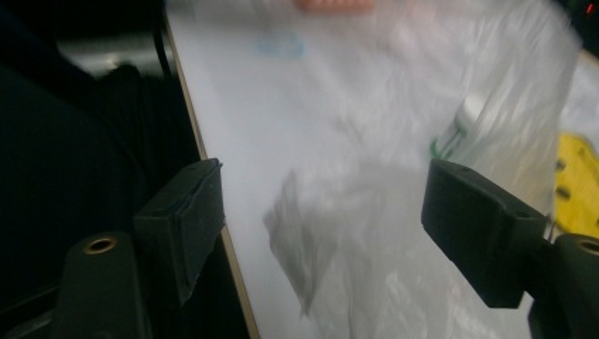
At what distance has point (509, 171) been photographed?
0.868 feet

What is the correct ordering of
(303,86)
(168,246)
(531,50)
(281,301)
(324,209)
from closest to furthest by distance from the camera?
(168,246) → (281,301) → (324,209) → (303,86) → (531,50)

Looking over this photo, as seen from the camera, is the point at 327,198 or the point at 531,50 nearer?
the point at 327,198

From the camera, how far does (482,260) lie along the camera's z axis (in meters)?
0.08

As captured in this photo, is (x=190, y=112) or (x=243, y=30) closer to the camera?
(x=190, y=112)

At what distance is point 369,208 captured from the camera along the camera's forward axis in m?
0.22

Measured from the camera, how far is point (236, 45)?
0.30m

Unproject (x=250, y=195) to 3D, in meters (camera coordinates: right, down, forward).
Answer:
(-0.033, 0.018, 0.211)

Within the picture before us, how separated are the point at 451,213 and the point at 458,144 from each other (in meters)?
0.21

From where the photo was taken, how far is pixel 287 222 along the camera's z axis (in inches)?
8.05

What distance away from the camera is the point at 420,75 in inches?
12.70

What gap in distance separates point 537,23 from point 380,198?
1.416 ft

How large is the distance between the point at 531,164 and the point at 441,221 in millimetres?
242

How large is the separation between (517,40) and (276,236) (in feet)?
1.41

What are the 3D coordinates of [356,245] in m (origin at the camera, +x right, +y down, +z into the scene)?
(0.038, 0.050, 0.203)

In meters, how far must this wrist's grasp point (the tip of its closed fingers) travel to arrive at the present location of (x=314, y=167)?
0.12

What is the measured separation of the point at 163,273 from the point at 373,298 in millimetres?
151

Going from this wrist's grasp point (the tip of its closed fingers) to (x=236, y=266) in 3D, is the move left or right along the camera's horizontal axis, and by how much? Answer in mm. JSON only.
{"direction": "left", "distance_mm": 46}

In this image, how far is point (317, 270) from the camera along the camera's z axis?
19.0 cm

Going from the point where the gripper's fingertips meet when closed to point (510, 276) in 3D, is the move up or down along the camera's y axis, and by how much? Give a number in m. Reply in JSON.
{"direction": "down", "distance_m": 0.018}

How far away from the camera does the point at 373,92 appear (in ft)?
0.96

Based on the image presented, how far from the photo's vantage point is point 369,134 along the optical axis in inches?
10.29

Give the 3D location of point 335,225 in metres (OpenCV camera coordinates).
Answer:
(0.025, 0.038, 0.209)

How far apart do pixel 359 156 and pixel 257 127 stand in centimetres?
8.5

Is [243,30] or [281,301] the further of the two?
[243,30]

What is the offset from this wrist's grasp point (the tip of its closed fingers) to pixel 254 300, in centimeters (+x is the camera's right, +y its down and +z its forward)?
(-3.4, 6.8, 6.3)

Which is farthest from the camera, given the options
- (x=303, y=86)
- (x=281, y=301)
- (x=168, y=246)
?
(x=303, y=86)
